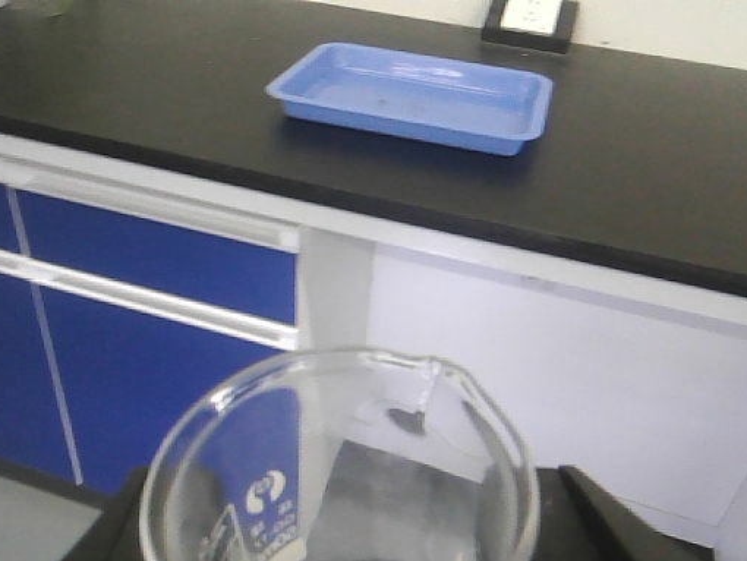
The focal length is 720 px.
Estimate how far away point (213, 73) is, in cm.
99.1
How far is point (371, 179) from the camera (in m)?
0.767
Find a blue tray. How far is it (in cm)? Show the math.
Pixel: (415, 95)
Endpoints: (281, 75), (545, 118)
Apparent size = √((545 − 281)² + (118 − 75)²) = 267 px
Actual size ≈ 32.9 cm
Depth = focal length × actual size / apparent size = 720 × 32.9 / 267 = 88.7 cm
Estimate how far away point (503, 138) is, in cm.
81.1
